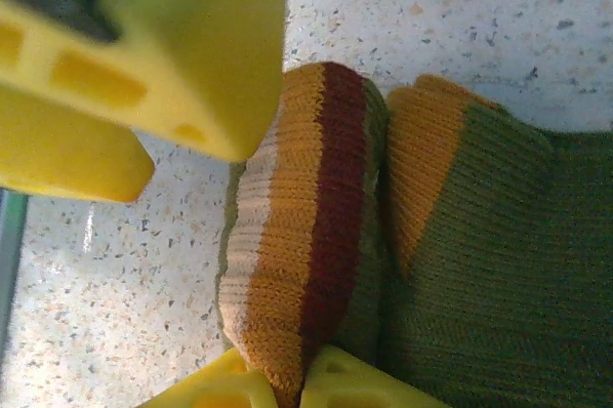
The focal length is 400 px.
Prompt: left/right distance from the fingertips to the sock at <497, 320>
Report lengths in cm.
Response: 5 to the right

